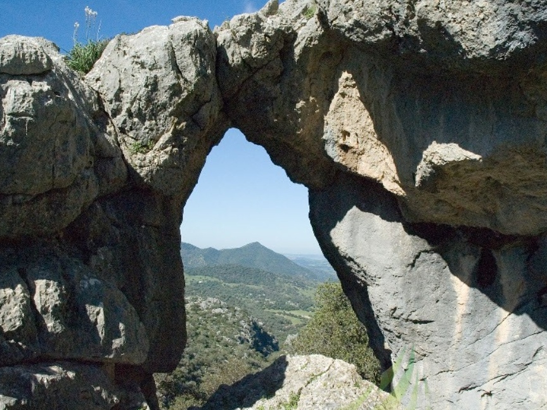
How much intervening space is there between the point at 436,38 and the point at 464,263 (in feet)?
16.3

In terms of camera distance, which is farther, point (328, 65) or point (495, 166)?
point (328, 65)

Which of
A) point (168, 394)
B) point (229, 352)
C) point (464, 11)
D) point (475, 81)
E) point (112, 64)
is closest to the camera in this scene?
point (464, 11)

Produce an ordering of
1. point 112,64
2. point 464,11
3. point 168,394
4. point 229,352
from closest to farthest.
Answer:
1. point 464,11
2. point 112,64
3. point 168,394
4. point 229,352

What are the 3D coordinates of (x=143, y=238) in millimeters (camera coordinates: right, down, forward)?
(-2786, 719, 10148)

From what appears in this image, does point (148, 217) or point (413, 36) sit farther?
point (148, 217)

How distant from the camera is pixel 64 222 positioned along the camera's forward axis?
821 cm

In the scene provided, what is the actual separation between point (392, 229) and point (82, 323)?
21.7 ft

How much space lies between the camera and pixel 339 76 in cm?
1001

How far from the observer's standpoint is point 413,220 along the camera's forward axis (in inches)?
406

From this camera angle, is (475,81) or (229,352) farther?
(229,352)

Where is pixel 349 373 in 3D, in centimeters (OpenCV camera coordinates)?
(172, 382, 1084)

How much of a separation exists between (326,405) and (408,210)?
14.4 feet

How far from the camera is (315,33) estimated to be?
31.4 ft

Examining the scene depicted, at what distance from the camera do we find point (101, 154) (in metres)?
9.04

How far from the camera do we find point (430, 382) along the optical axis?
10.2 meters

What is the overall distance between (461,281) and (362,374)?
885 cm

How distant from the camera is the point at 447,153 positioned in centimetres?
827

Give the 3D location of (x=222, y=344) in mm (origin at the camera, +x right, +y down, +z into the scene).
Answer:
(-4616, 12519, 42686)

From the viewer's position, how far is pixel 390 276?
10477 millimetres

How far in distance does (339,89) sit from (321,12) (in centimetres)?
163

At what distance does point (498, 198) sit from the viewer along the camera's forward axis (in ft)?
29.6

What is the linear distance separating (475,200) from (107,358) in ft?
24.0
